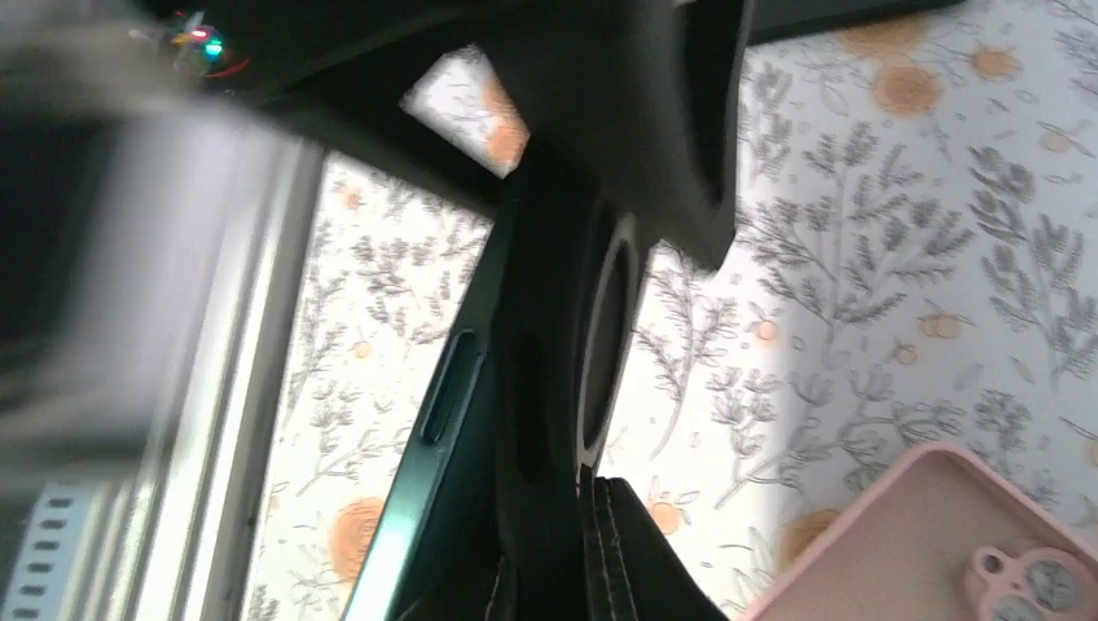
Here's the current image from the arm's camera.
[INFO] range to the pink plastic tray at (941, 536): 20.3 centimetres
